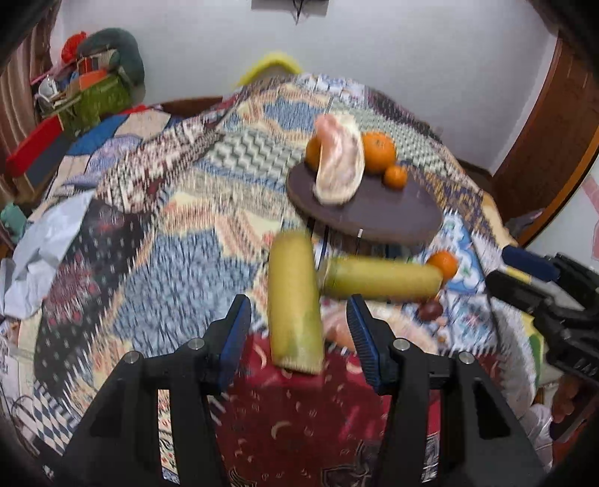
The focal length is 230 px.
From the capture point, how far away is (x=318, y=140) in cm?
26.3

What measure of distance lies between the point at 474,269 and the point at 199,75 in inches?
62.09

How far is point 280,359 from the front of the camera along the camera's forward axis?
12.9 cm

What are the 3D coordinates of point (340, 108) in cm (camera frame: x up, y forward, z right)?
(30.0, 45.1, 8.9)

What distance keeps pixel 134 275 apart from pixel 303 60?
141.6 cm

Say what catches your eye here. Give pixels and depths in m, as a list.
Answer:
- dark round plate [374, 219]: 0.243 m
- pomelo wedge [338, 165]: 0.236 m

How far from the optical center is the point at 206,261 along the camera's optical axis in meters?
0.179

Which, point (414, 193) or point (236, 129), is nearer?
point (414, 193)

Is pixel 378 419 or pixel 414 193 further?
pixel 414 193

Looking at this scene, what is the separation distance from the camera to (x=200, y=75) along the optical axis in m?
1.044

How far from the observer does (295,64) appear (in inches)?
41.93

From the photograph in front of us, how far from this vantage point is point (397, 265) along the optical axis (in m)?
0.183

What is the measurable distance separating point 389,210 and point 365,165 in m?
0.080

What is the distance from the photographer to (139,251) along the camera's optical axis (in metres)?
0.183

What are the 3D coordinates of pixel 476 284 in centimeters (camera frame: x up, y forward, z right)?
(-4.9, 20.5, 20.2)

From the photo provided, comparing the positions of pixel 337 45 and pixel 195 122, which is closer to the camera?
pixel 195 122

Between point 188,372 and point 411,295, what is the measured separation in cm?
17.8

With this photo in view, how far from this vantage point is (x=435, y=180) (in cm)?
33.0
